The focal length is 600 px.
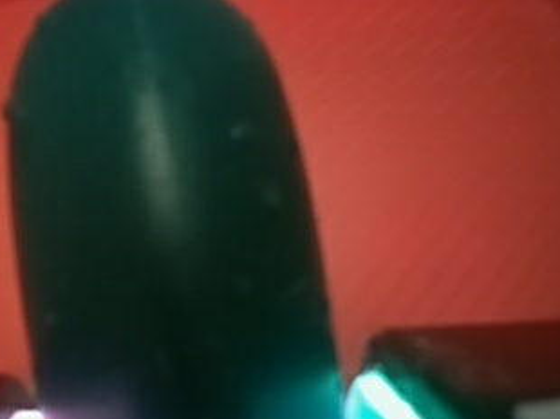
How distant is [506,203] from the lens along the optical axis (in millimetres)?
226

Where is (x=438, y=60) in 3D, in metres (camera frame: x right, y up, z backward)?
(0.059, 0.055, -0.229)

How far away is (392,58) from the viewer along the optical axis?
0.23m

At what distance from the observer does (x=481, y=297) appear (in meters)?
0.22

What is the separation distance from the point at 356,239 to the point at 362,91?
55mm

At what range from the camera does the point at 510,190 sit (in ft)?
0.74

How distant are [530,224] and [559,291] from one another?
26 mm

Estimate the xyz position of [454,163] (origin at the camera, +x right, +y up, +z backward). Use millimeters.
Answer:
(64, 17, -225)

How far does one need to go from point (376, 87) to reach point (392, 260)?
2.51 inches

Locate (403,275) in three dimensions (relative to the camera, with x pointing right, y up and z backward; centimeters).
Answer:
(4.4, -2.4, -21.9)

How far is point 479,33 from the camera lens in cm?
23.2

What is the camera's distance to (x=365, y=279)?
8.54 inches

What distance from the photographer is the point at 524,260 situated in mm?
225

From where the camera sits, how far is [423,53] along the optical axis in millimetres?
229

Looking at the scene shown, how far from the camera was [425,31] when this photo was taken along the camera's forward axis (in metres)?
0.23
